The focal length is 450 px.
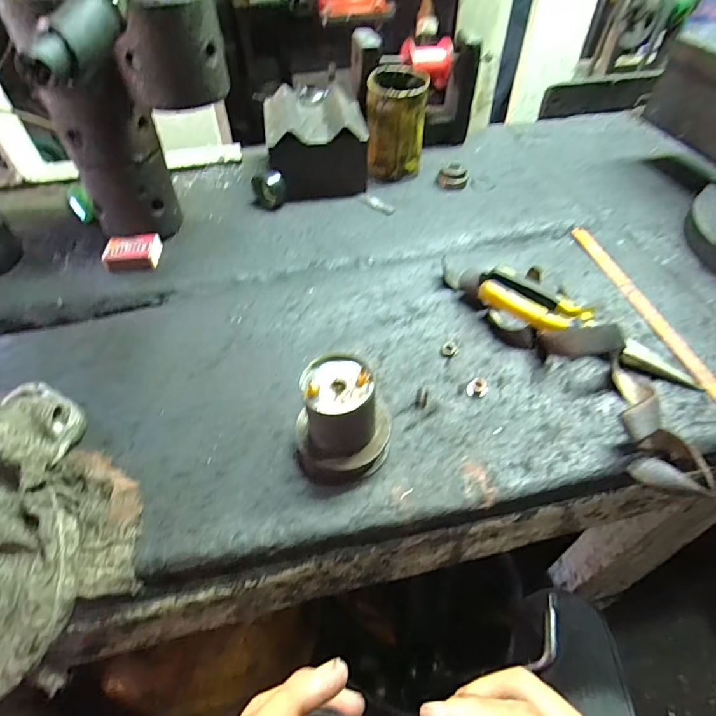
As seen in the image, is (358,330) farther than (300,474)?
Yes

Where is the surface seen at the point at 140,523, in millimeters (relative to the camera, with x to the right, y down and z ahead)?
(-154, 117, 316)

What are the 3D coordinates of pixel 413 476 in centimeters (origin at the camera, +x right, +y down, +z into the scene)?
(4.2, 9.0, 33.6)

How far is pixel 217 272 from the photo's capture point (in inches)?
19.25

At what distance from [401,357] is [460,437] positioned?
95 millimetres

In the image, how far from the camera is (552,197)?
0.587 metres

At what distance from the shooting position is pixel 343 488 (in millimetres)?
334

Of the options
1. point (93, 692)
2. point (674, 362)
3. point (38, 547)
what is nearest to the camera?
point (38, 547)

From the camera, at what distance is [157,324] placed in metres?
0.446

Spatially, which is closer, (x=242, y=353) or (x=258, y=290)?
(x=242, y=353)

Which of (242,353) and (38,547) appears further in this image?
(242,353)

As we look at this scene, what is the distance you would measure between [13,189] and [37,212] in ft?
0.239

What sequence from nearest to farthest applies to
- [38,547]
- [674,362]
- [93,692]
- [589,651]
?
[38,547], [674,362], [589,651], [93,692]

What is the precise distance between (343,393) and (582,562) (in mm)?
491

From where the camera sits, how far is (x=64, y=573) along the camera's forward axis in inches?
11.54

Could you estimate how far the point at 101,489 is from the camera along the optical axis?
0.327m

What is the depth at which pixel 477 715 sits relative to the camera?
8.20 inches

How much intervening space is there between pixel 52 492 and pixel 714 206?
27.85 inches

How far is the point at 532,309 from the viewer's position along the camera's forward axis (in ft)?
1.337

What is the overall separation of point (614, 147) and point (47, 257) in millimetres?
801

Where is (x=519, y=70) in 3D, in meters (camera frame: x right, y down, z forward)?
(0.291, -0.517, 0.800)

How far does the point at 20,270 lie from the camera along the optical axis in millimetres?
487

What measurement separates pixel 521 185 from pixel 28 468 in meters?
0.622
